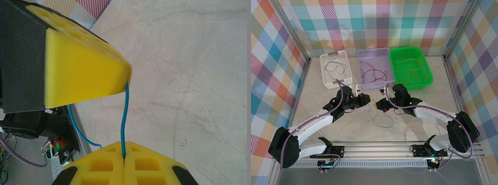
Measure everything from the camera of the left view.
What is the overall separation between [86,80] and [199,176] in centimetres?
20.2

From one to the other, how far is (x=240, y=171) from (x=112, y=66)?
0.642 ft

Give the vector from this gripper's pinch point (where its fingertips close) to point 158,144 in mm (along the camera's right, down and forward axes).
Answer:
(58, 46, 148)

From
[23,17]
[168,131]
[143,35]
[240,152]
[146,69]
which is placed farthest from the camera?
[143,35]

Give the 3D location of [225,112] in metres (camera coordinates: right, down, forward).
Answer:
(0.137, 0.025, 0.197)

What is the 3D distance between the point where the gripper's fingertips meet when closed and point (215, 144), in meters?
0.158

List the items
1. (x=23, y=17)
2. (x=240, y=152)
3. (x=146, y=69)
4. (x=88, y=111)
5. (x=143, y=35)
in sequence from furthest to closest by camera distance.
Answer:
1. (x=88, y=111)
2. (x=143, y=35)
3. (x=146, y=69)
4. (x=240, y=152)
5. (x=23, y=17)

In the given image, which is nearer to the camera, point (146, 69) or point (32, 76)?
point (32, 76)

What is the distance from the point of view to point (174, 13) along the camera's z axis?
319mm

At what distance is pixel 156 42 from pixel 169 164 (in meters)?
0.299

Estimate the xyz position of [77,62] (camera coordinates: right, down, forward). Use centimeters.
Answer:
(-1.9, -1.3, 6.4)

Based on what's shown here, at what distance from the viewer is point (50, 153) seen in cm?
41.9

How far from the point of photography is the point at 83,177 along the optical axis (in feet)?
0.191

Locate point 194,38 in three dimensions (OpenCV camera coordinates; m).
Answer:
(0.129, -0.097, 0.267)

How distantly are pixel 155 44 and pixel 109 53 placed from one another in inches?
10.73

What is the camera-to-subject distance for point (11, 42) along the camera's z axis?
0.068m

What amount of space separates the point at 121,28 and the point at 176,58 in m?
0.222

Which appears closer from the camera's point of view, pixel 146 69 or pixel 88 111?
pixel 146 69

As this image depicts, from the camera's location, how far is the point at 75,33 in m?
0.078

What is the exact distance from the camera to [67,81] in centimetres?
6.6

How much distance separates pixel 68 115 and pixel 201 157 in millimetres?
360

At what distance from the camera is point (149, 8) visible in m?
0.381

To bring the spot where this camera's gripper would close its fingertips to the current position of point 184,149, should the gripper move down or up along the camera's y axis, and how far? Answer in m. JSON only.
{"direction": "down", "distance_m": 0.045}

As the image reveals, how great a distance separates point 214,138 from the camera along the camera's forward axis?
0.196 meters

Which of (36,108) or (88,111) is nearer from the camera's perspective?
(36,108)

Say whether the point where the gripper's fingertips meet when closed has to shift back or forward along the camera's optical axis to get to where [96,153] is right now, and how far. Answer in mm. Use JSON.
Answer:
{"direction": "back", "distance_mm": 18}

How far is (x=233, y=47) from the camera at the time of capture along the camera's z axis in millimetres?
219
